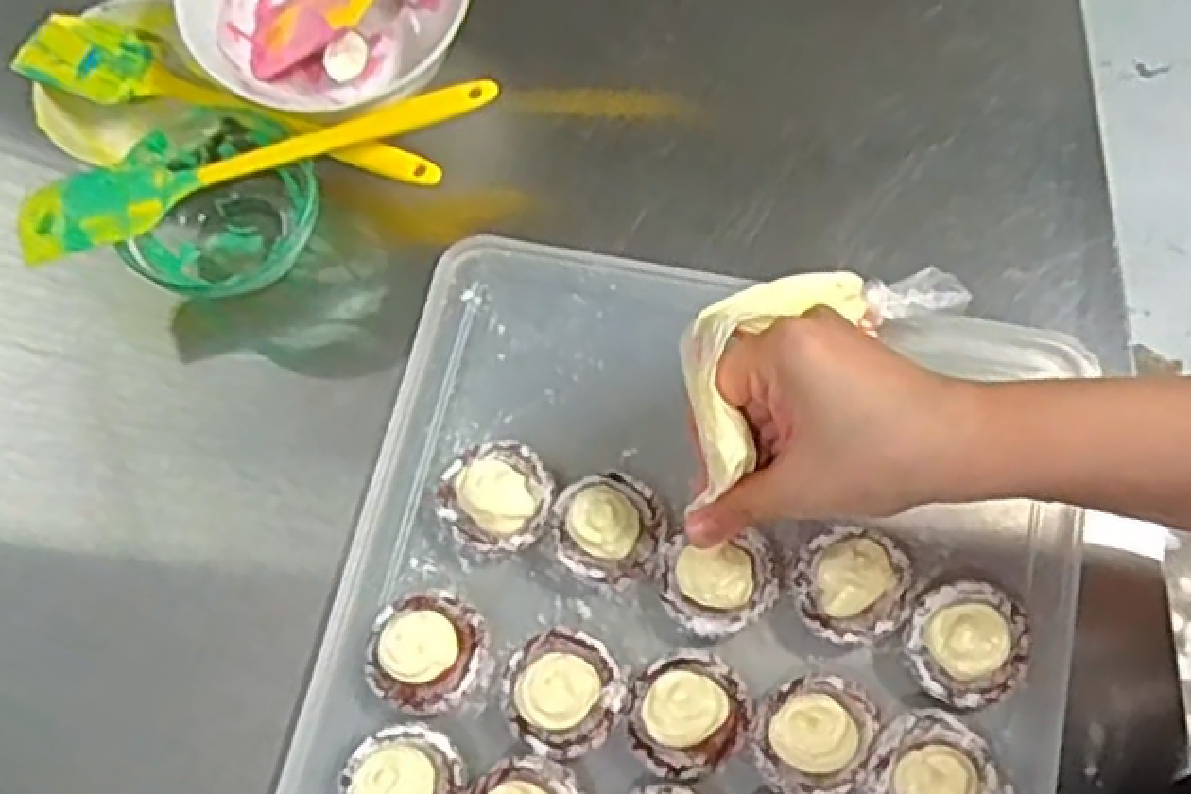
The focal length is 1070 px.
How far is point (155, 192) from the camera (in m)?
0.460
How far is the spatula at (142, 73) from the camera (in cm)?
49.0
